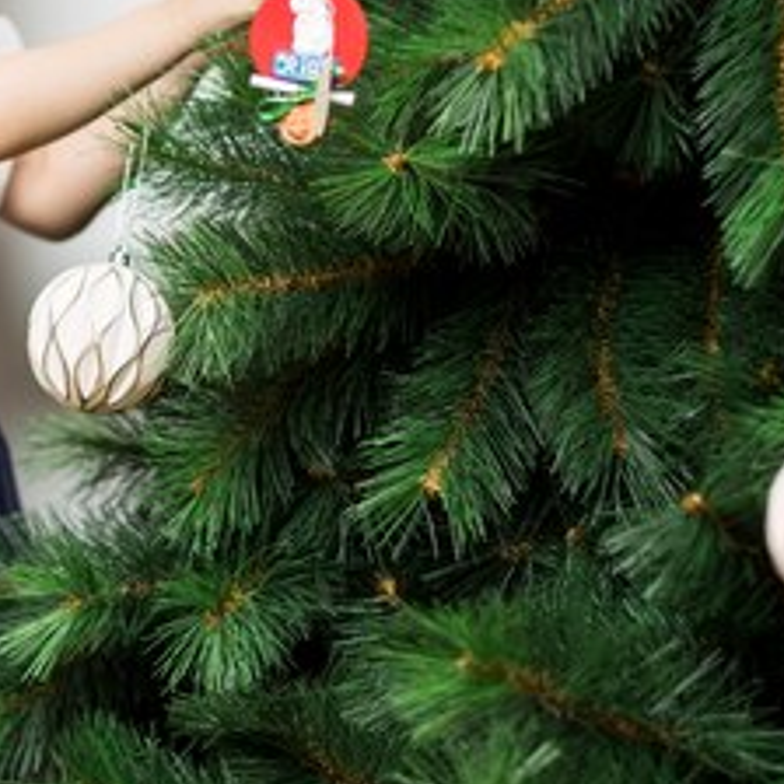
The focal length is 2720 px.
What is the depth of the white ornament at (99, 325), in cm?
113.7
